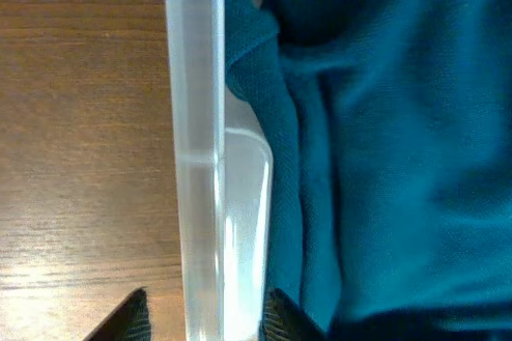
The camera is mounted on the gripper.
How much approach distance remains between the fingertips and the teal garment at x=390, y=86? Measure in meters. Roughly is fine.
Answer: 0.12
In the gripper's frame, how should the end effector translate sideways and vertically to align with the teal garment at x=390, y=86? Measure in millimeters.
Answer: right: 102, then up: 40
